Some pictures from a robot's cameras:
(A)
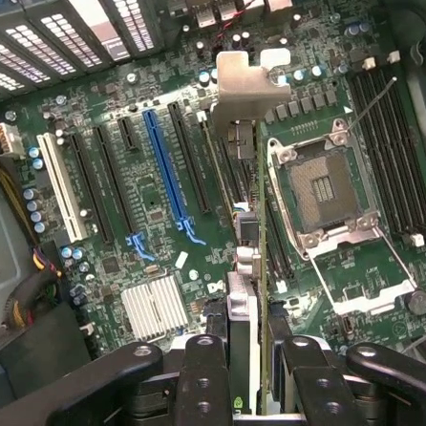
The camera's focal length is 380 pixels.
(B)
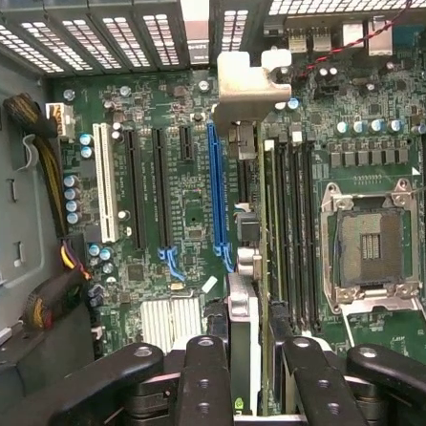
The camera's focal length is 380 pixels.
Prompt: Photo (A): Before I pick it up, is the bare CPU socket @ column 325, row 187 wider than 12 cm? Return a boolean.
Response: false

